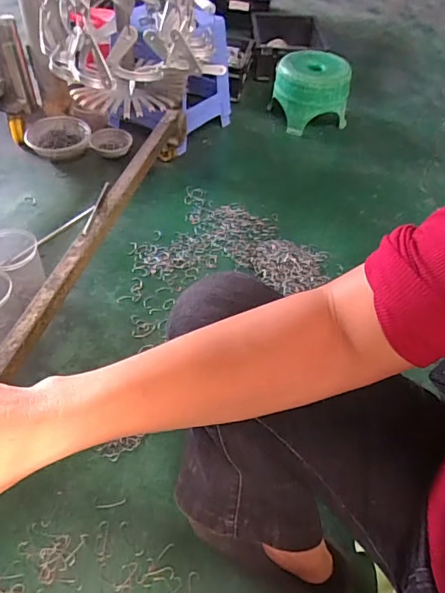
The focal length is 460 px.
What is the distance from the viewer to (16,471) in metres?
0.234

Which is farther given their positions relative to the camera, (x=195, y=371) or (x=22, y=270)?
(x=22, y=270)

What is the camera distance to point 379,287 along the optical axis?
289mm

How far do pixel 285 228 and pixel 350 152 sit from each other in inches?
17.26

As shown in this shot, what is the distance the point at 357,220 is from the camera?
115.8 centimetres

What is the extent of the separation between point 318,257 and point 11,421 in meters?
0.891

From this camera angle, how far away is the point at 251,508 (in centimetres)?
53.3

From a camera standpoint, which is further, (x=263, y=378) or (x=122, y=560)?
(x=122, y=560)

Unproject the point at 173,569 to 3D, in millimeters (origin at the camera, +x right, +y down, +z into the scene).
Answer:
(-67, 377, 627)

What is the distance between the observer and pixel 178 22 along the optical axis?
2.451 feet

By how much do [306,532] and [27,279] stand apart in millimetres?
673

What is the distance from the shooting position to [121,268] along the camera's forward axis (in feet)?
3.294

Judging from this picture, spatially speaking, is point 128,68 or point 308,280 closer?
point 128,68

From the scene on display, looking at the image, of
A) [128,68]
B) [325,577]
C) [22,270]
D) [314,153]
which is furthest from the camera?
[314,153]

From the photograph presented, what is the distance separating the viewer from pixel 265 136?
1435 mm

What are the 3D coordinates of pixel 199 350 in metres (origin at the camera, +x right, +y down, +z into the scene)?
(-0.014, 0.034, 0.289)

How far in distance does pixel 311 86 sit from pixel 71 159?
726 mm

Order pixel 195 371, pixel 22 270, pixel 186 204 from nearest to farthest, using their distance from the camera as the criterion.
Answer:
pixel 195 371 < pixel 22 270 < pixel 186 204

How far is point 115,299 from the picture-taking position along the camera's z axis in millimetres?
945

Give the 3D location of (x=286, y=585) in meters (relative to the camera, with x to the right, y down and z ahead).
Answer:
(0.082, 0.372, 0.584)

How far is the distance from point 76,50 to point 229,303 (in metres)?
0.544

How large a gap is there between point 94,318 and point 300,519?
554 millimetres

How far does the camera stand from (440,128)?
1.544 metres
